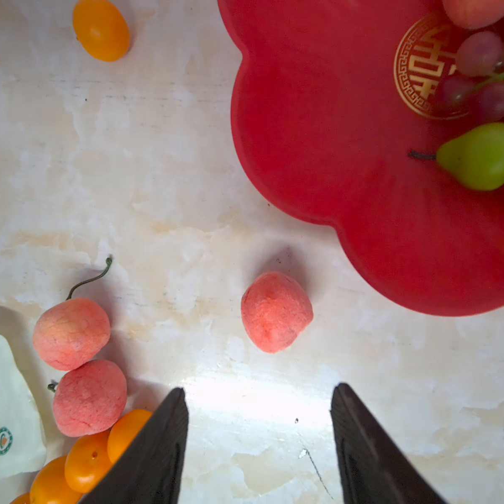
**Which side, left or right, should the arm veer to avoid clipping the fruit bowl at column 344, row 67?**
left

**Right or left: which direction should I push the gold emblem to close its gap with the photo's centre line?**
left

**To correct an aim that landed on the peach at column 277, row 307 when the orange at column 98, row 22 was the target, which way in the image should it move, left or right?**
left

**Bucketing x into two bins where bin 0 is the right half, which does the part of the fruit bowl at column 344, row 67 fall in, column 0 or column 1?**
column 0

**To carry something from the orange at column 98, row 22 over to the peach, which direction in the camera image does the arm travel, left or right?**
right

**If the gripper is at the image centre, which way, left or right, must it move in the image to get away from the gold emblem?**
left

